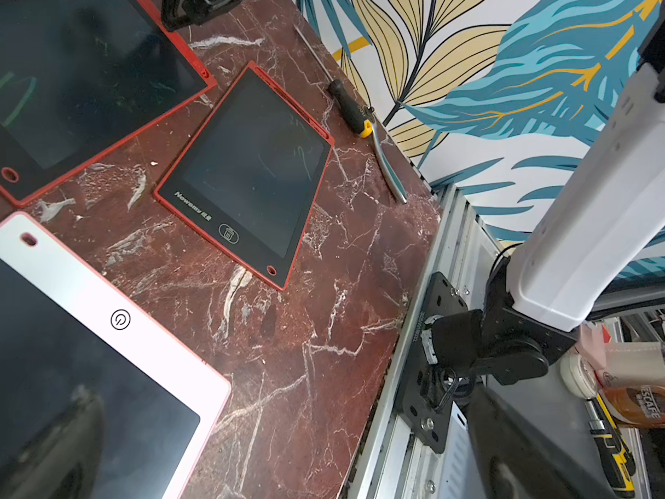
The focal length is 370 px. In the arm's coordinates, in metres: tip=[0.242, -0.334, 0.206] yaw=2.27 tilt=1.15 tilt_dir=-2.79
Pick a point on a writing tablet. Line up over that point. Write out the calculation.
Writing tablet: pixel (40, 71)
Where the gripper would land: (98, 428)
Error right in the picture: about -0.101 m
Error up in the picture: about 0.222 m
Picture right, in the arm's axes = (cos(yaw), sin(yaw)) = (cos(2.27), sin(2.27)) = (-0.644, 0.765)
Picture up, in the arm's axes = (-sin(yaw), cos(yaw)) = (-0.765, -0.644)
Move = error right * picture right + error up * picture up = -0.101 * (-0.644, 0.765) + 0.222 * (-0.765, -0.644) = (-0.105, -0.220) m
New position = tip + move = (0.242, -0.334) + (-0.105, -0.220) = (0.137, -0.554) m
Distance to move = sqrt((-0.105)^2 + (-0.220)^2) = 0.244 m
Lined up before the move (within 0.02 m)? 0.244 >= 0.02, so no
